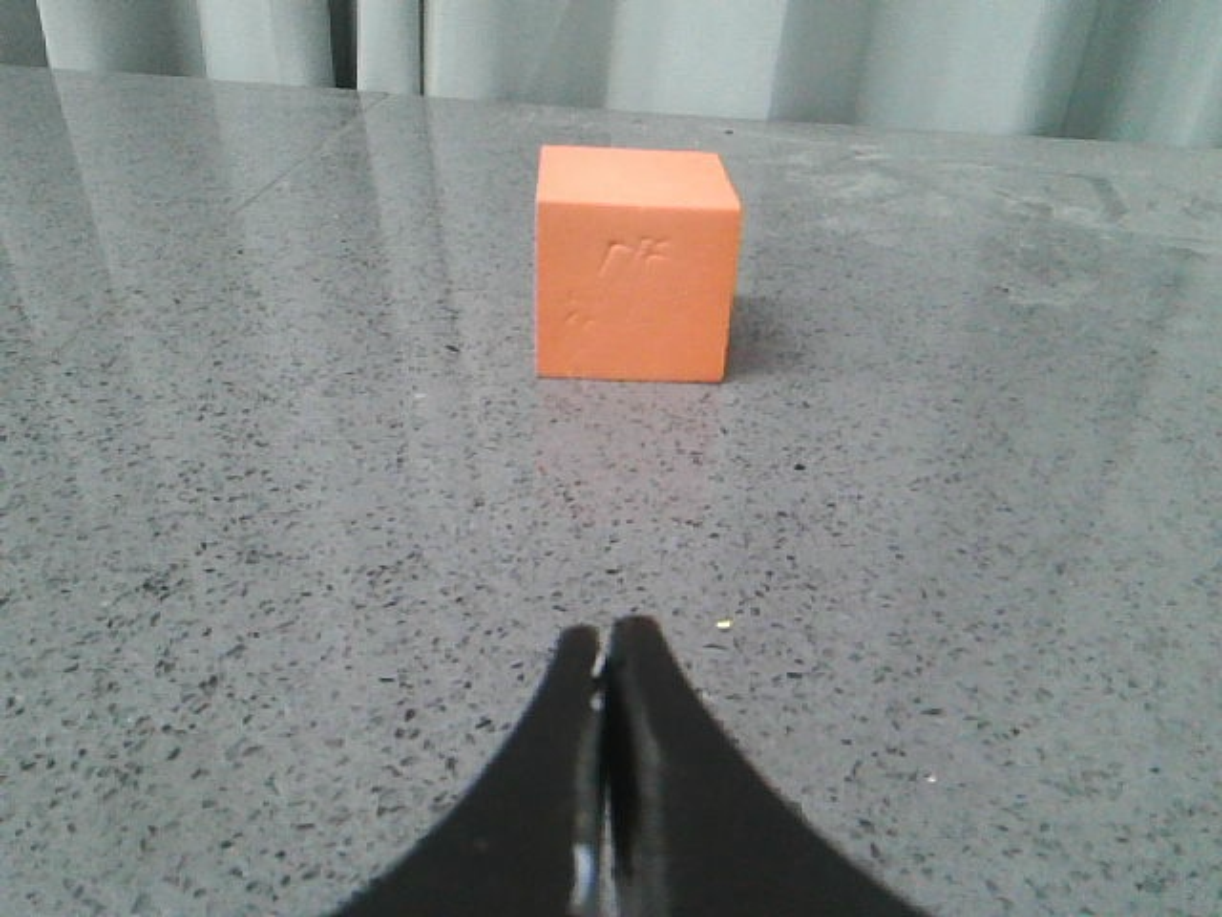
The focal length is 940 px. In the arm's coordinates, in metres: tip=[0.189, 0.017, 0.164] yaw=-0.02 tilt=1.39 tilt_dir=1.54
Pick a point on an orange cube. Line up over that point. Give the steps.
Orange cube: at (634, 264)
Where the gripper would land: below the picture
Offset right in the picture ≈ 0.005 m
Offset up in the picture ≈ 0.187 m
Picture right, in the arm's axes = (cos(yaw), sin(yaw)) = (cos(-0.02), sin(-0.02)) = (1.000, -0.020)
Picture up, in the arm's axes = (-sin(yaw), cos(yaw)) = (0.020, 1.000)
Move = offset right · picture right + offset up · picture up = 0.005 · (1.000, -0.020) + 0.187 · (0.020, 1.000) = (0.009, 0.187) m
Goal = tip + move = (0.189, 0.017) + (0.009, 0.187) = (0.198, 0.204) m
Length of the move = √(0.009² + 0.187²) = 0.187 m
Already lined up (within 0.02 m)? 0.187 ≥ 0.02, so no
